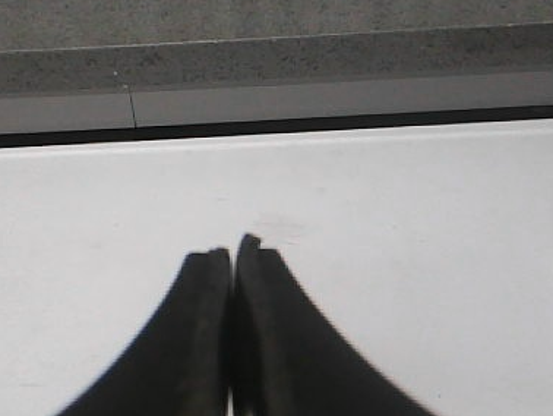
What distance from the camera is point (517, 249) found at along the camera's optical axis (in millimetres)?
514

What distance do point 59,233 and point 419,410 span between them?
49.2cm

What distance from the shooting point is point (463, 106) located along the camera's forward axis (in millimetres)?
635

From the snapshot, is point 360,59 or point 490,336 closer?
point 490,336

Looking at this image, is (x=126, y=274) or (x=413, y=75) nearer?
(x=126, y=274)

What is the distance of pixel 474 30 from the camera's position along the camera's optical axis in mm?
574

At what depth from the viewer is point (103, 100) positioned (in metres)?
0.61

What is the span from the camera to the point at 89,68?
1.902ft

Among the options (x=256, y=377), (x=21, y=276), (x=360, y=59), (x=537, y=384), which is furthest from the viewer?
(x=360, y=59)

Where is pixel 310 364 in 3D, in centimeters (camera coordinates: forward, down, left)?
(8.6, 1.8, -0.4)

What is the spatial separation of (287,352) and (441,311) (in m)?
0.40

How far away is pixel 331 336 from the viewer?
0.310 feet

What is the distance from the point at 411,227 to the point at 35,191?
0.30 m

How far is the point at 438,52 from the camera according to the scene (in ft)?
1.92

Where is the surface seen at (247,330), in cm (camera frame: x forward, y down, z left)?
(10.3, 1.7, 0.4)

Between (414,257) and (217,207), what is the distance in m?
0.15

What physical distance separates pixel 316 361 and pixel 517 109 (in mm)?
601

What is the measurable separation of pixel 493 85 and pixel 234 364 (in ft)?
1.84

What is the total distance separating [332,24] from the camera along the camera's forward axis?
0.59 metres

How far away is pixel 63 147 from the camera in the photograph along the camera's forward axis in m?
0.62

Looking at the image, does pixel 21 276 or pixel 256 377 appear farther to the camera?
pixel 21 276

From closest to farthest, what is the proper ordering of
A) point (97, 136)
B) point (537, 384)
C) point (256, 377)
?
point (256, 377)
point (537, 384)
point (97, 136)

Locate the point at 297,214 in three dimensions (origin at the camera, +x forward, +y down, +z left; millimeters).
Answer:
(549, 5, -16)
